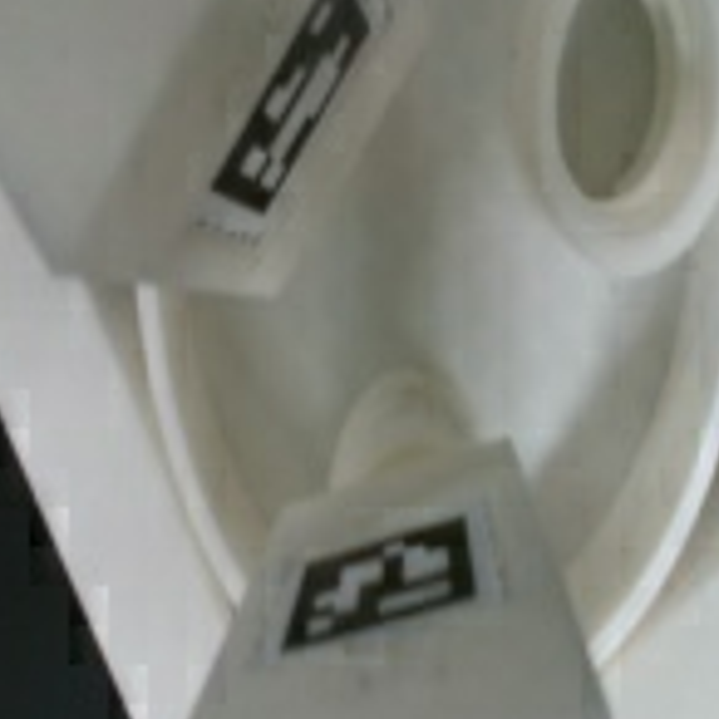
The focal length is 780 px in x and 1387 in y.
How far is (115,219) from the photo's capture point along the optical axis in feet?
0.230

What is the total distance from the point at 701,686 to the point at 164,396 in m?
0.096

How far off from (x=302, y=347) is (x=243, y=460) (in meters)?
0.017

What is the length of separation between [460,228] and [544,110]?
24 mm

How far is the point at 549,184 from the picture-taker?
13.0cm

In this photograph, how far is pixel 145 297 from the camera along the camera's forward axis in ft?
0.418

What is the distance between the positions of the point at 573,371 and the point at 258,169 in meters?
0.076

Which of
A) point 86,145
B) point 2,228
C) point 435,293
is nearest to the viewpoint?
point 86,145

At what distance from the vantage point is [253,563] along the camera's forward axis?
0.141m

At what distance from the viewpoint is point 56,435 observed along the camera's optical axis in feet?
0.434

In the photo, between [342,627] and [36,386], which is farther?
[36,386]

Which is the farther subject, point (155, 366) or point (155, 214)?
point (155, 366)

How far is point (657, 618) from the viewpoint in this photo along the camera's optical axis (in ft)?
0.444

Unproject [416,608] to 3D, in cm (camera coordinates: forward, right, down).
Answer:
(7.4, 0.5, 1.3)

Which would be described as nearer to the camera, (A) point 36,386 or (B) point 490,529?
(B) point 490,529

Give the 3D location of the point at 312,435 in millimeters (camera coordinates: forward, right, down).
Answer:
(152, -9, 8)

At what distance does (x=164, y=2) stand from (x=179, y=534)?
3.11 inches

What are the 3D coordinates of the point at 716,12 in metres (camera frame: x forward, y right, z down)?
(0.124, 0.056, -0.030)

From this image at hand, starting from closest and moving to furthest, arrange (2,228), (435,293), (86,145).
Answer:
(86,145), (2,228), (435,293)

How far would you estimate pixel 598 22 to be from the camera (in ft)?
0.474

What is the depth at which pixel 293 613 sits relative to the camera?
3.17 inches

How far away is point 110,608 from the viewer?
0.136 meters

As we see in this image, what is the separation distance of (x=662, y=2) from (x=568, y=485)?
52 millimetres
